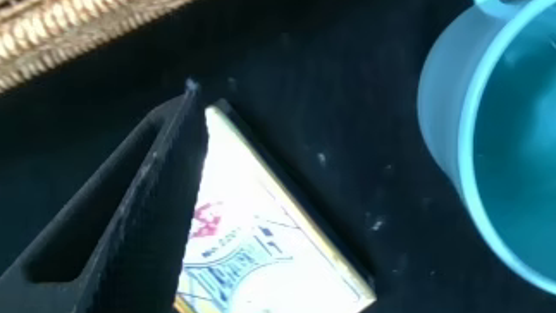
How far is the cream box seen at (264, 269) away from the surface at (219, 102)? (Unit: centimetres) Roughly is fine.
=> 6
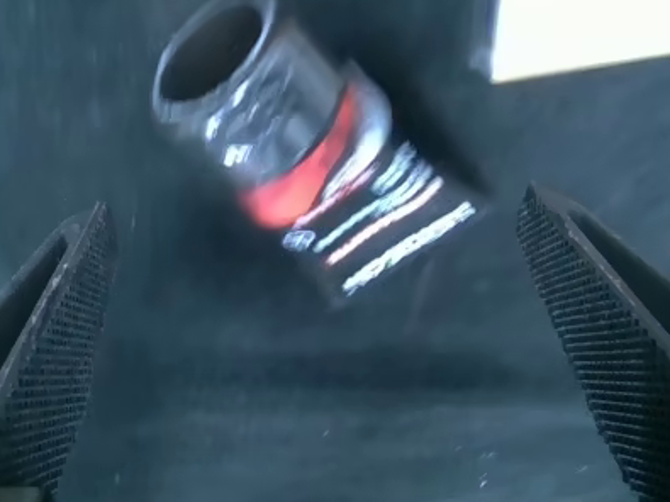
How far is the tube seen at (301, 150) away from the surface at (43, 467)? (Unit: centimetres) Roughly is fine.
=> 9
